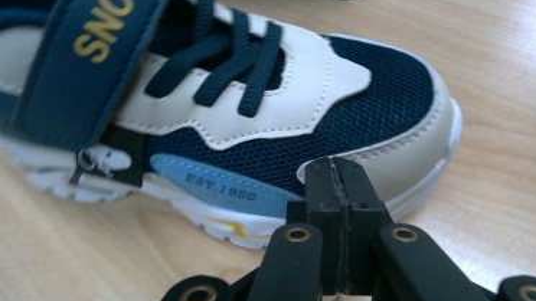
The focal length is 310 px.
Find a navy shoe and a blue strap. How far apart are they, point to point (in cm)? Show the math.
Navy shoe: pixel (176, 98), depth ≈ 11.9 cm
Blue strap: pixel (103, 23), depth ≈ 9.9 cm
Gap in the image plane ≈ 2.5 cm
Depth gap = 11.9 - 9.9 = 2.0 cm
Total distance = sqrt(gap in the image plane^2 + depth gap^2) = sqrt(2.5^2 + 2.0^2) = 3.2 cm
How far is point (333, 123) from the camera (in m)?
0.118
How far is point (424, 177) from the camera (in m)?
0.125
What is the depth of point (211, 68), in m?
0.124
